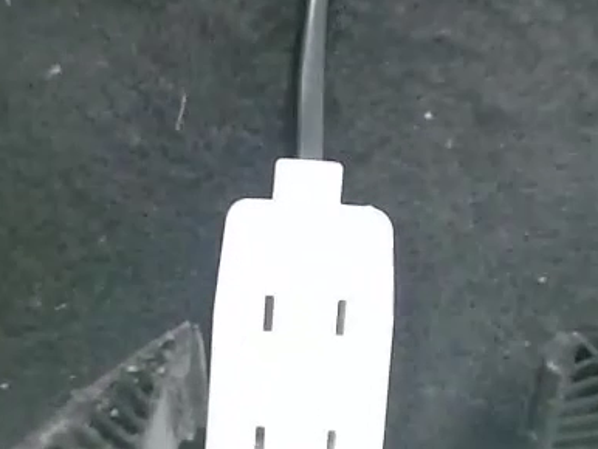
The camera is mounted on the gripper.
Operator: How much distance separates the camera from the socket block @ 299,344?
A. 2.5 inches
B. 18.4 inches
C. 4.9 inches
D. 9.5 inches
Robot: C
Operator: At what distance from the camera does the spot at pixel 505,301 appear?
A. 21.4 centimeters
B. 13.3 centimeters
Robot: B
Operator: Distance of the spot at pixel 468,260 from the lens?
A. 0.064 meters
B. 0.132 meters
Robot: B
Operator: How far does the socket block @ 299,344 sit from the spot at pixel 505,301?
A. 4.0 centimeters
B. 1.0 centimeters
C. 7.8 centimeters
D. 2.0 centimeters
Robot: A
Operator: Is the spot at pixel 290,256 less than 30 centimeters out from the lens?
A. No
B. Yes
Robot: B
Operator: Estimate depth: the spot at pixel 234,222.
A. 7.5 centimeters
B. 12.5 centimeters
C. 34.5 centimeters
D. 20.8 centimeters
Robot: B
